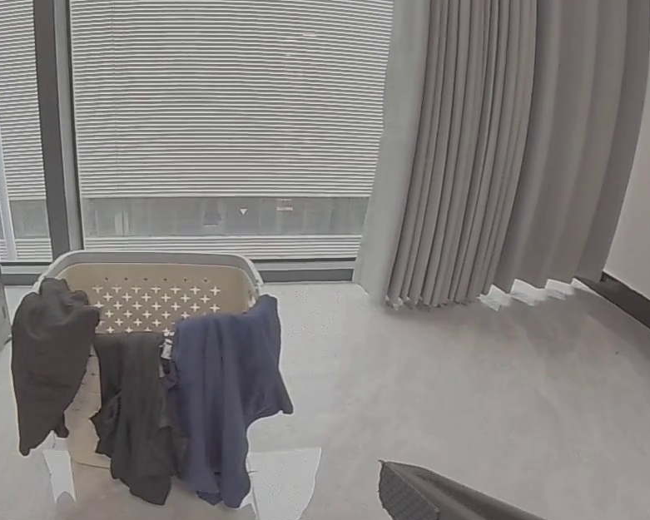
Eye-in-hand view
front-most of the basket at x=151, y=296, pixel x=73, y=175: The basket at x=151, y=296
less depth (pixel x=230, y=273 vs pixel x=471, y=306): Pixel x=230, y=273
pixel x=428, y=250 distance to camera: 55 in
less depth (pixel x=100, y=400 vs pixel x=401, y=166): Pixel x=100, y=400
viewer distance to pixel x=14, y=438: 27 in
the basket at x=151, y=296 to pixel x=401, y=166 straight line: 32 in
